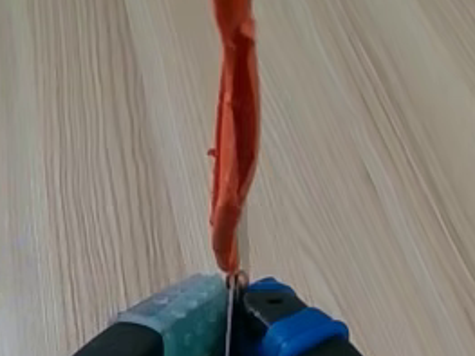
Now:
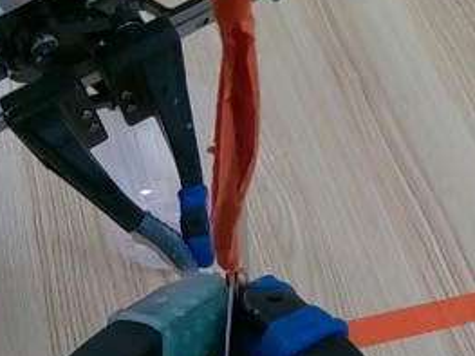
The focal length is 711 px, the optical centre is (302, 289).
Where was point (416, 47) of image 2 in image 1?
out of view
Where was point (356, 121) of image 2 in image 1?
out of view
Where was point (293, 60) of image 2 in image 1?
[414, 304]
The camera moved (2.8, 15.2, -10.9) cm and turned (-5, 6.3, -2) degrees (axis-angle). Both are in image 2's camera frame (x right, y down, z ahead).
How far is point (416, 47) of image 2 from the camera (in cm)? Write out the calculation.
In image 1: out of view, so can't triangulate
Estimated depth ≈ 57.9 cm
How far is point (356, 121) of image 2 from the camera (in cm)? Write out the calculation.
In image 1: out of view, so can't triangulate
Estimated depth ≈ 53.4 cm
